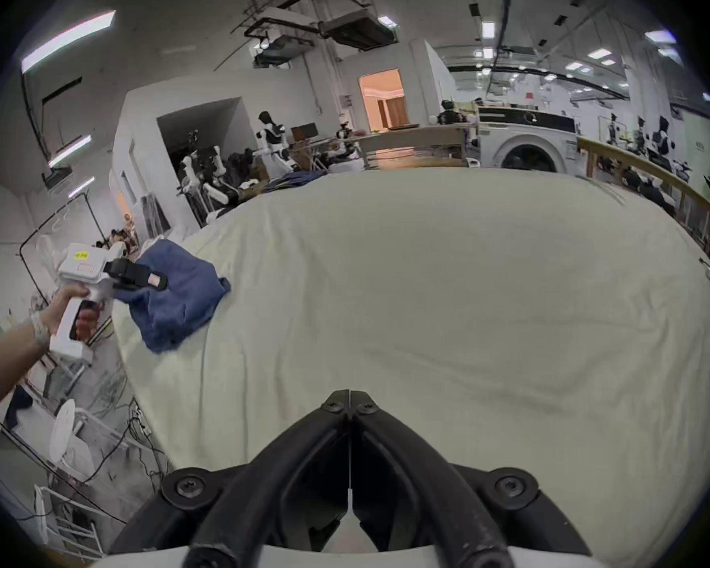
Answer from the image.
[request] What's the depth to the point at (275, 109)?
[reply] approximately 161.8 inches
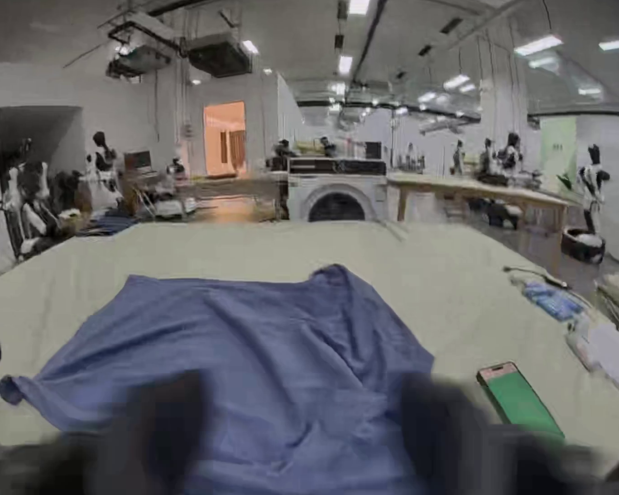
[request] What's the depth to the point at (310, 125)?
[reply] approximately 278.4 inches
